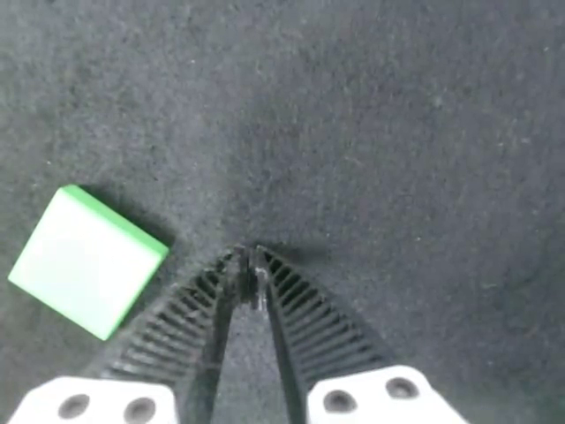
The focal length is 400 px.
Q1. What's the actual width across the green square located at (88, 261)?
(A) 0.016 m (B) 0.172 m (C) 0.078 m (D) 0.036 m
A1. (D)

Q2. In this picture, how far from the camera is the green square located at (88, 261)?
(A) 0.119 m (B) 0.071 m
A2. (A)

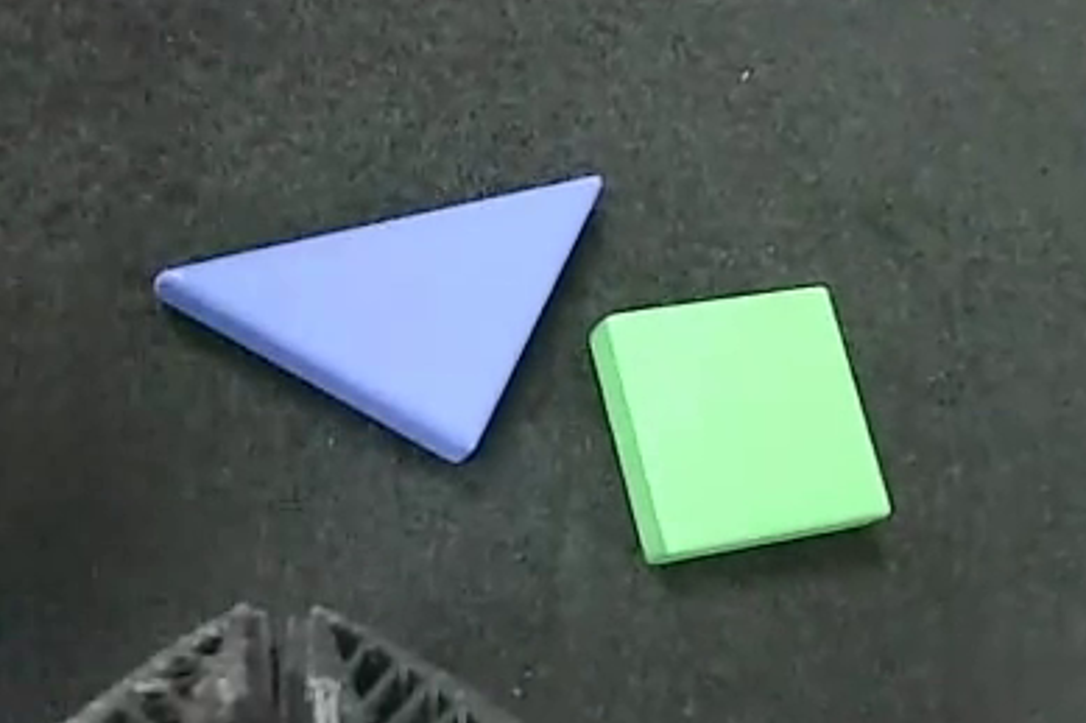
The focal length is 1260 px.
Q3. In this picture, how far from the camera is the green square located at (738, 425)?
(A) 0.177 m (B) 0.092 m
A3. (A)

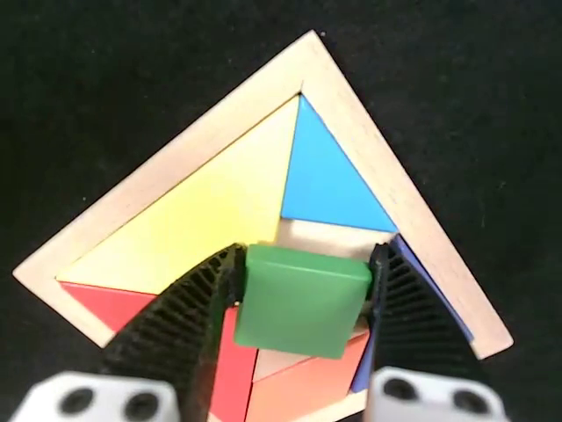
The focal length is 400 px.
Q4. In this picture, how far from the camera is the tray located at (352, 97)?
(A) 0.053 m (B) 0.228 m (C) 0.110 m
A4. (C)

